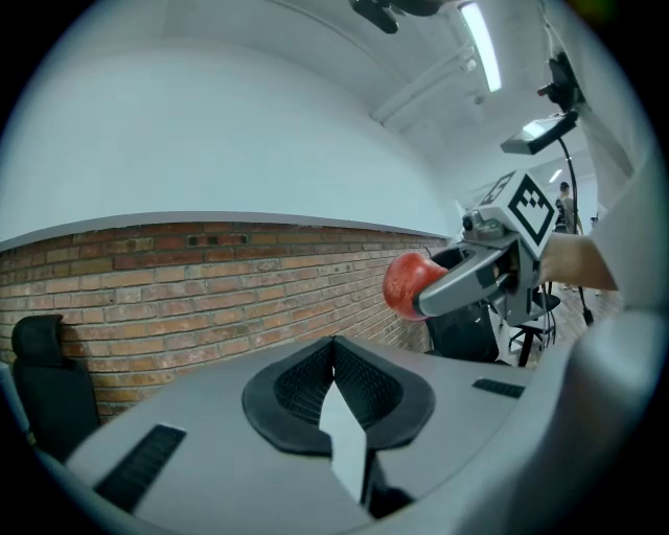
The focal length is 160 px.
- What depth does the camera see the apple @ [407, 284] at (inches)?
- 5.5 in
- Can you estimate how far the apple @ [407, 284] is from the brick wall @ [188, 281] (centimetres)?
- 65.1 cm
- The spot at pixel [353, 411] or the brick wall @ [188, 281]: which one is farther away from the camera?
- the brick wall @ [188, 281]
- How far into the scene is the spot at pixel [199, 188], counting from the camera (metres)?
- 0.383 m
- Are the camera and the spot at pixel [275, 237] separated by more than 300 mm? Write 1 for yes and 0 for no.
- 1
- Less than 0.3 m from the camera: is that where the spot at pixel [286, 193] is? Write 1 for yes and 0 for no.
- 0
